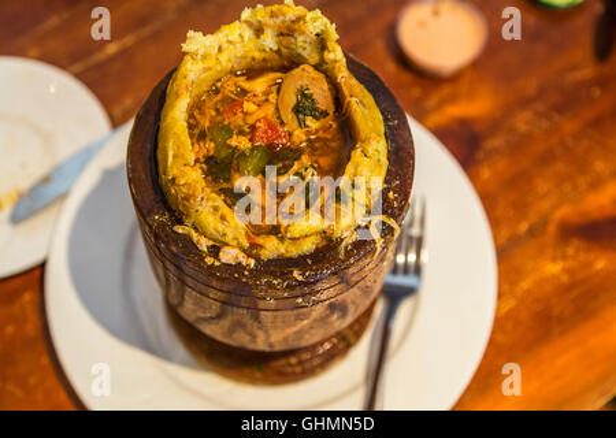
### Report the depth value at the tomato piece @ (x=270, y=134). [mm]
481 mm

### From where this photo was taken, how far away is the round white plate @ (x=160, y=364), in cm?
55.9 cm

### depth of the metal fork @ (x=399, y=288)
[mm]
577 mm

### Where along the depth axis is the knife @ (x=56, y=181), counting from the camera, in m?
0.613 m

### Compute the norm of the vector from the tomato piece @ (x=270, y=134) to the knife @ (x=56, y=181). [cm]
19.0 cm

